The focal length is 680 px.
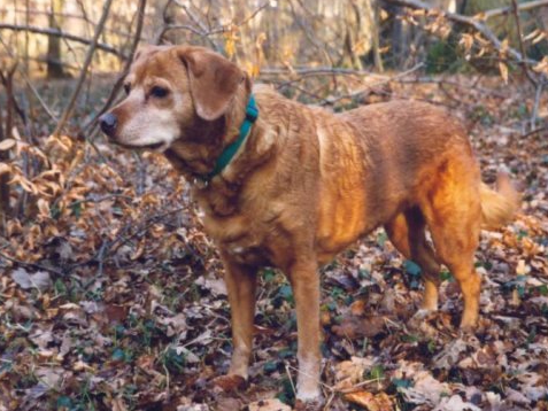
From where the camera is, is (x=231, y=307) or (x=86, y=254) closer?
(x=231, y=307)

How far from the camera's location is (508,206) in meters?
4.42

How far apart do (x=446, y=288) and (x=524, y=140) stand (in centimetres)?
443

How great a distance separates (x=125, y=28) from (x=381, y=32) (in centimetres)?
513

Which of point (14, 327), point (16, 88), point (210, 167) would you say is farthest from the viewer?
point (16, 88)

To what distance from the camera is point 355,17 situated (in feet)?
31.4

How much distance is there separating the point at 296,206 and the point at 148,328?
1329 mm

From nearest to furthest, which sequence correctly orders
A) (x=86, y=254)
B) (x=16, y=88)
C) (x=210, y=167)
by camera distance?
(x=210, y=167) → (x=86, y=254) → (x=16, y=88)

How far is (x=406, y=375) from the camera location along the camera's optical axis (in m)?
3.39

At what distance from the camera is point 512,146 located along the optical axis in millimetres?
8358

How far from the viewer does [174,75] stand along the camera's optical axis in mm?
3042

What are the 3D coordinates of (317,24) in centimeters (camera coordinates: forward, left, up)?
(890, -57, 237)

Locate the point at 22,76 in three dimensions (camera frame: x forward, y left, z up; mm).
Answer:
(5466, 2019, 1037)

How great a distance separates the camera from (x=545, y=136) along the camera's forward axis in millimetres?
8608

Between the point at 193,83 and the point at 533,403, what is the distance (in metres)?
2.10

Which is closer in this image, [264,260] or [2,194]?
[264,260]

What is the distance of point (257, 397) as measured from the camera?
3.34 m

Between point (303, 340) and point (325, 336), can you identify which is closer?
point (303, 340)

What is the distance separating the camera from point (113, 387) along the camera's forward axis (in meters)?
3.24

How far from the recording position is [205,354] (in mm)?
3760

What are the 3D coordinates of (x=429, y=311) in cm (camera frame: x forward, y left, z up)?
(434, -99, -68)

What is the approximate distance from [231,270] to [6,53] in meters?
3.24

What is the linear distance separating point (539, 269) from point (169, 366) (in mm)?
2709
